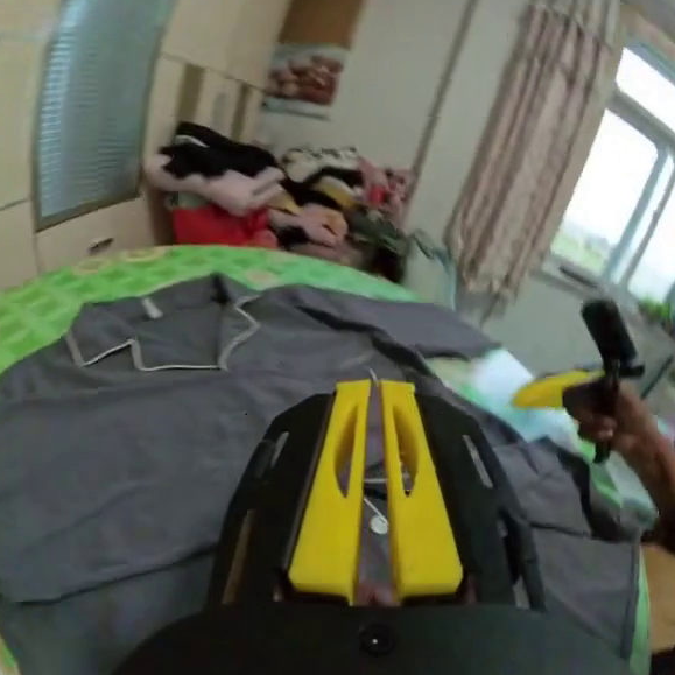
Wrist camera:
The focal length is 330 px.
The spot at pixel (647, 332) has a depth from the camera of 2045 millimeters.
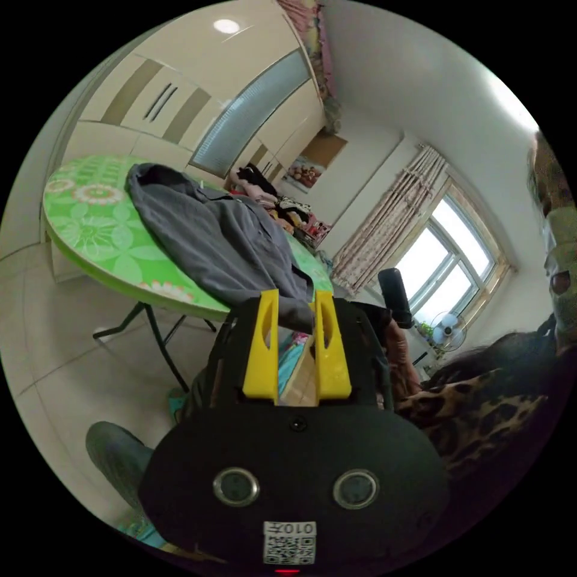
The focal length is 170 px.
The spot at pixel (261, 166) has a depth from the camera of 1699 millimeters.
